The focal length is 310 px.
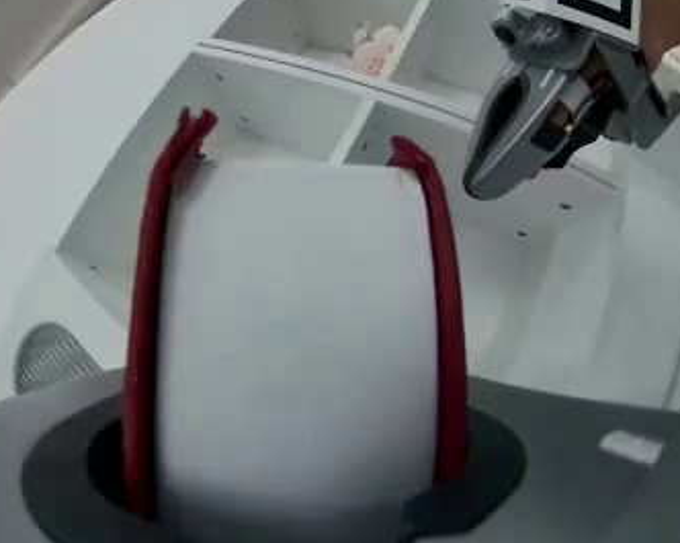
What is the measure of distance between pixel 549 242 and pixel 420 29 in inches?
15.11

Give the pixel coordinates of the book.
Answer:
(289, 310)

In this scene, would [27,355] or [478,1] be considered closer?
[27,355]

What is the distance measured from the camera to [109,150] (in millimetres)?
350

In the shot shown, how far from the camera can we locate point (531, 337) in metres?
0.52

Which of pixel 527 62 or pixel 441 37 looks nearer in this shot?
pixel 527 62

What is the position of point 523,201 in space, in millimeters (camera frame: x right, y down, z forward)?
(260, -88, 413)

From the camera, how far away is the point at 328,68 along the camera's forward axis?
349 millimetres

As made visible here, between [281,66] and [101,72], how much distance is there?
2.912 feet

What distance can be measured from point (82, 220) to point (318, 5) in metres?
0.62

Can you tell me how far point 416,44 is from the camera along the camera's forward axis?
1.298ft

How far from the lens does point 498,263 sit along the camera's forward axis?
53.4cm

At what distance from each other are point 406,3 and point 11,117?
1.55 metres

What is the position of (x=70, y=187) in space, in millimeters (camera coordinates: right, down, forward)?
(-748, -212, 636)

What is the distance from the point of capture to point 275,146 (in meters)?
0.59

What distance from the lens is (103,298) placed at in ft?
1.08

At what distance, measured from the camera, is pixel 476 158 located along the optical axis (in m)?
0.23

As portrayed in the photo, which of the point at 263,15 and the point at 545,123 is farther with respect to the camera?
the point at 263,15
